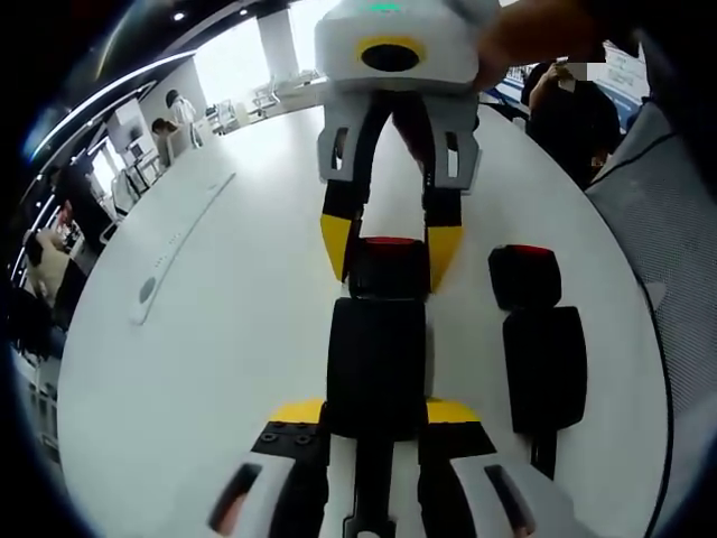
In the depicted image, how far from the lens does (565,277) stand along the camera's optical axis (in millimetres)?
155

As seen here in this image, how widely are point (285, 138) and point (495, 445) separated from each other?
567 millimetres

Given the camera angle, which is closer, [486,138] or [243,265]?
[243,265]

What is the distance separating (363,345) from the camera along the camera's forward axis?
11.1cm

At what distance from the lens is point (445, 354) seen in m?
0.137

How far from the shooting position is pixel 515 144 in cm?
30.6

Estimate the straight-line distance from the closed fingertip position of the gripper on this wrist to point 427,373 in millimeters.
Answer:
35

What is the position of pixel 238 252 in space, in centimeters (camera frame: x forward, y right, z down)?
(20.9, -13.1, -3.3)

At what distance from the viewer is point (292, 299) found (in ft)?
0.559

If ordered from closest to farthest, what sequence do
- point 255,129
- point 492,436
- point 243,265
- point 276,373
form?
point 492,436, point 276,373, point 243,265, point 255,129

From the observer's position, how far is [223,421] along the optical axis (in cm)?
11.9

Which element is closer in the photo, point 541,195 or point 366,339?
point 366,339

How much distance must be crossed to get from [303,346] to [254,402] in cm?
5.2

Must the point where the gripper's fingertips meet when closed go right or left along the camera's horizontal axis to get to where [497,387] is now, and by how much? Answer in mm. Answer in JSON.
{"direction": "right", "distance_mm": 74}

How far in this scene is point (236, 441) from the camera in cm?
11.2

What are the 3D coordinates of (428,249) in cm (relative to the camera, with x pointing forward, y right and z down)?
(14.3, 3.6, -2.3)

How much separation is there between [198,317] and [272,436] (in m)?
0.158

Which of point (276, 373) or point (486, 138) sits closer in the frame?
point (276, 373)

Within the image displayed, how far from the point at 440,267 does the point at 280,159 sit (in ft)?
1.090

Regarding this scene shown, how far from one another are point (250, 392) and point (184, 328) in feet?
0.328

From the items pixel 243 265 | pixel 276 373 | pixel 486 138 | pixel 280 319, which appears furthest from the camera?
pixel 486 138

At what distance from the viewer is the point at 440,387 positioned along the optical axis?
12.6 centimetres

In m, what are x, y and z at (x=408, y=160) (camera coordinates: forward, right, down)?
(0.274, 0.049, -0.162)

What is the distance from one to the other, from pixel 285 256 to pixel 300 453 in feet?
0.546

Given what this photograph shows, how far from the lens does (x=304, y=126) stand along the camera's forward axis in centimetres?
44.3

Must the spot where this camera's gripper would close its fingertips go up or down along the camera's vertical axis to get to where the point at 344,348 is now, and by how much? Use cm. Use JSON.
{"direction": "up", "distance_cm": 2.9}

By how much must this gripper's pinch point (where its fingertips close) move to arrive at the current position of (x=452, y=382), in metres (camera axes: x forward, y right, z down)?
(0.011, 0.045, -0.001)
